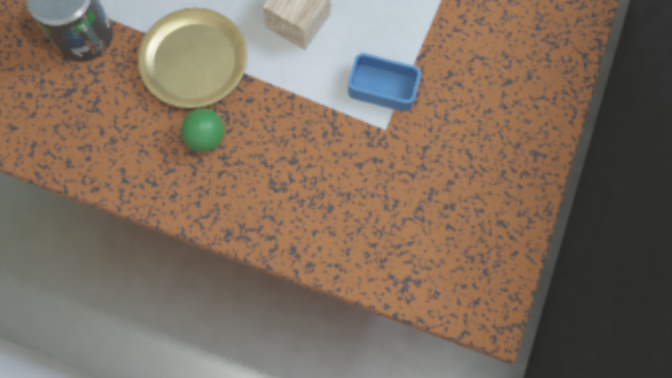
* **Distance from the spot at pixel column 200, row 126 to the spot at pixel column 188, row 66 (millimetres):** 107
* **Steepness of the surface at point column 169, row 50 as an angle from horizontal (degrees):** 0
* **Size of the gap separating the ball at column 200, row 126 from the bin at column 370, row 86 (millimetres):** 154
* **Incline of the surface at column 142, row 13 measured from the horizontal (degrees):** 0
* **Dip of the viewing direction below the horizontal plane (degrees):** 75
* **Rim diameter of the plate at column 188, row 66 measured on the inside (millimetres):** 126
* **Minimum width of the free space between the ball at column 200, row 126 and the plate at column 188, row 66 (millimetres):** 9
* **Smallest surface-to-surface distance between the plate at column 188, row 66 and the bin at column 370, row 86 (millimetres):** 126
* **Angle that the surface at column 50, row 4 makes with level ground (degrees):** 0
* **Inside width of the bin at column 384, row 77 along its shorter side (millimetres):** 42
